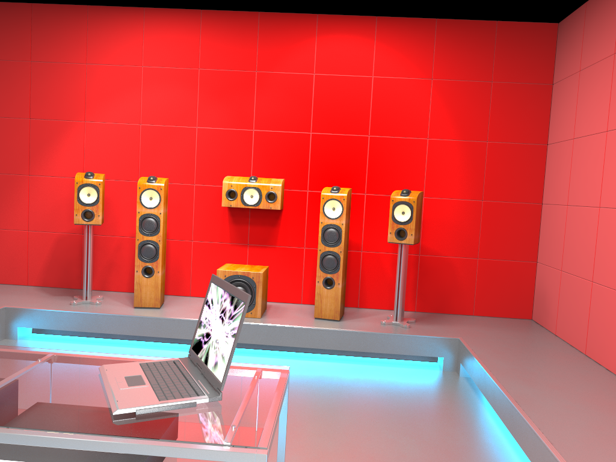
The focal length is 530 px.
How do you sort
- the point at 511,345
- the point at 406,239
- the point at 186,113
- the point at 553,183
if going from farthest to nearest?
the point at 186,113 → the point at 553,183 → the point at 406,239 → the point at 511,345

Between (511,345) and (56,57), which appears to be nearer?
(511,345)

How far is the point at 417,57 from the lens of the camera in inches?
177

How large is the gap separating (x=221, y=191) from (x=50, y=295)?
1.68 metres

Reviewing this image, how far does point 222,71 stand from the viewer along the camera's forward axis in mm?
4602

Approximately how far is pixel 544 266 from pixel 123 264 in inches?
143

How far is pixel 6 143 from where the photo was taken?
4.76 metres

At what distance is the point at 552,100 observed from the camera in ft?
14.6

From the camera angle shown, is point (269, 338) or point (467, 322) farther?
point (467, 322)

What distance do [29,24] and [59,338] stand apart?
274 cm

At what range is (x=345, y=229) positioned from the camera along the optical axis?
163 inches

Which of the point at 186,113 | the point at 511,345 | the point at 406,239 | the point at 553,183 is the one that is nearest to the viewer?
the point at 511,345

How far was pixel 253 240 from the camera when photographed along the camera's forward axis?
4.70 metres

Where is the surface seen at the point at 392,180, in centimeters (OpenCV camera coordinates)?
(73, -44, 459)

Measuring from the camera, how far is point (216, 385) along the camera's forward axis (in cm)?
143

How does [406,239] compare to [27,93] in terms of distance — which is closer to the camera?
[406,239]

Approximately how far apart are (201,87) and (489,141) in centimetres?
252

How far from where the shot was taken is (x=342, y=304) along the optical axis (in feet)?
14.0

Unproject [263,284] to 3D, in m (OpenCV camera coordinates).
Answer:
(-0.35, 0.42, 4.18)

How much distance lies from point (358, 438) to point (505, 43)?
343cm

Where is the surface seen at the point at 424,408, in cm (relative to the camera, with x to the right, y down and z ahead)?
(70, 106, 319)

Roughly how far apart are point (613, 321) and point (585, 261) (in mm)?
549

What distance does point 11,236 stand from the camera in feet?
15.8
